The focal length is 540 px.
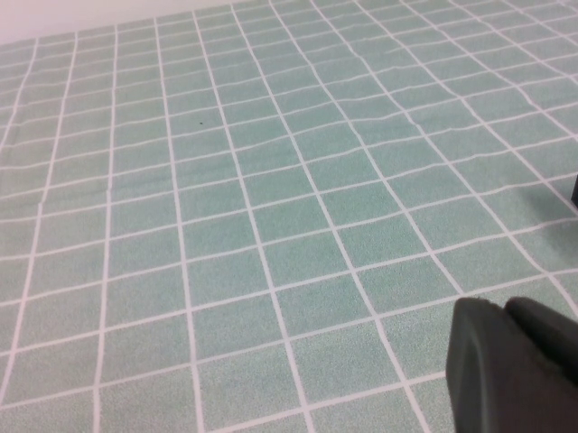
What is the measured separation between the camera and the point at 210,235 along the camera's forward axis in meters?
0.352

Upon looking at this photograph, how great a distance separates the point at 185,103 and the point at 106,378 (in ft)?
0.953

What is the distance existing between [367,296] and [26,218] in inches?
9.83

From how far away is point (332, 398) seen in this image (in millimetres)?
252

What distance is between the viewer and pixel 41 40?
671mm

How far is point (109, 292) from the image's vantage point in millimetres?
323

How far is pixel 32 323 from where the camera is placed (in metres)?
0.313

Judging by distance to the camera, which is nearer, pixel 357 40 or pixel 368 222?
pixel 368 222

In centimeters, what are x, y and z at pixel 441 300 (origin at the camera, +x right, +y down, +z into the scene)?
(8.2, 4.0, 28.7)

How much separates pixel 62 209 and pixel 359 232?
214mm

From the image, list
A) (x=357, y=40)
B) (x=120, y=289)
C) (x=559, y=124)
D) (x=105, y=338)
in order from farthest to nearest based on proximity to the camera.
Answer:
(x=357, y=40) > (x=559, y=124) > (x=120, y=289) > (x=105, y=338)

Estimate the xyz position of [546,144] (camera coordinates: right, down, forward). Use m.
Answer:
(0.181, -0.055, 0.382)

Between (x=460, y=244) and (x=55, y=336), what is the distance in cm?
23.3

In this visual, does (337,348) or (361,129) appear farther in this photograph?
(361,129)

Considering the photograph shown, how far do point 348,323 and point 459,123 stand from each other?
0.689 feet

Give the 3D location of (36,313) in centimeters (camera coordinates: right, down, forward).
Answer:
(-14.4, 5.2, 31.8)

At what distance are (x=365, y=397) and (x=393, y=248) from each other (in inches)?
3.94

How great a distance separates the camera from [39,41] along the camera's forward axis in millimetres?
669

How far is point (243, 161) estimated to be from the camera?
0.413 meters

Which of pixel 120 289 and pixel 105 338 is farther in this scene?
pixel 120 289

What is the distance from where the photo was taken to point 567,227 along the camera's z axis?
31.7cm

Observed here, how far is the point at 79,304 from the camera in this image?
31.9 centimetres

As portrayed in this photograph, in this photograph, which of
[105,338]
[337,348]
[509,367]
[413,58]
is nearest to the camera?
[509,367]
